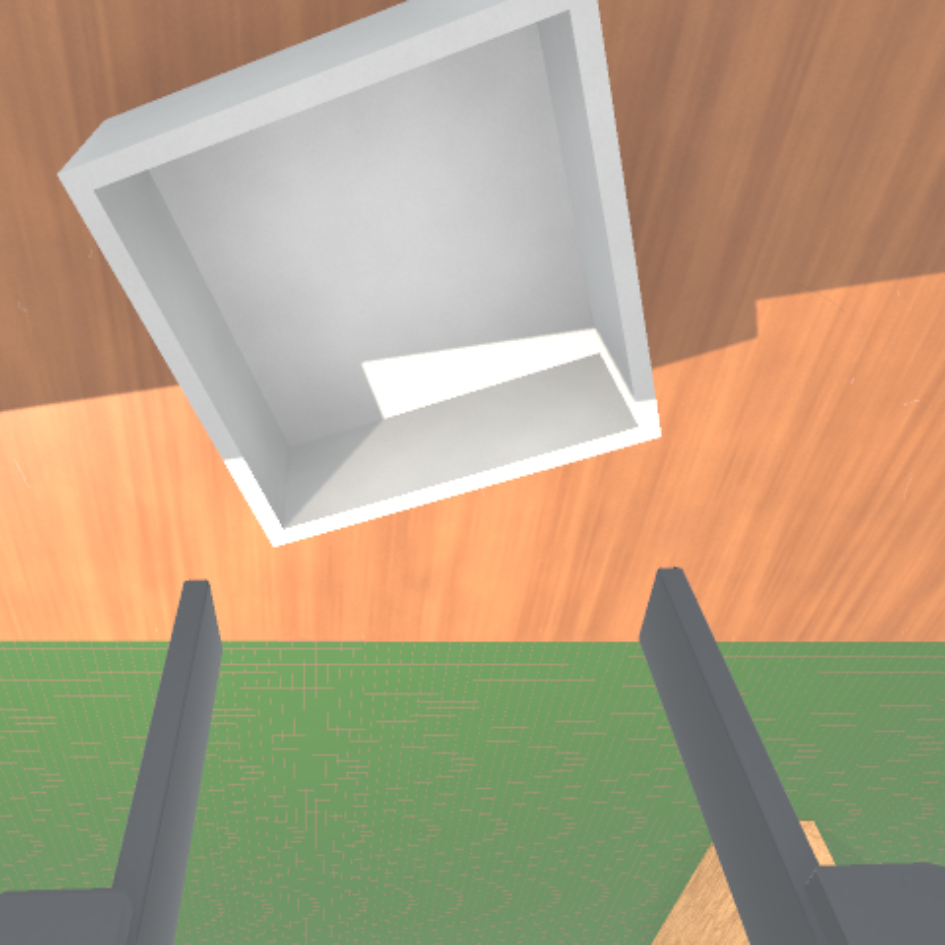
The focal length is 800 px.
1. Robot, is the tray near [386, 256] under 20 centimeters from your finger tips?
Yes.
2. distance gripper fingertips→pixel [461, 81] in centimeters? Round it. Just the number.
14
